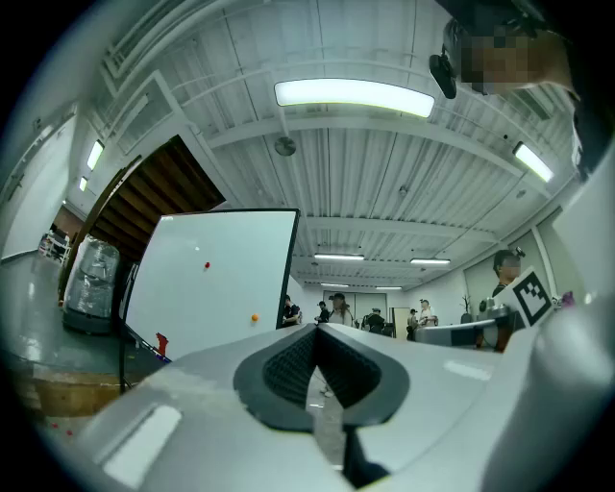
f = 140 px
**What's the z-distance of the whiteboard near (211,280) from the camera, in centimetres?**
60.4

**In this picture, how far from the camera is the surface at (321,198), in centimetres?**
226.2

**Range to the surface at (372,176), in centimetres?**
177.7

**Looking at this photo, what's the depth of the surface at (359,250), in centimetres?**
364.9

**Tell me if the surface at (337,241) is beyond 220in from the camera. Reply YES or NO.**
NO.

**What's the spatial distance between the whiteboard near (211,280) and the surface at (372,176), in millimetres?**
2099

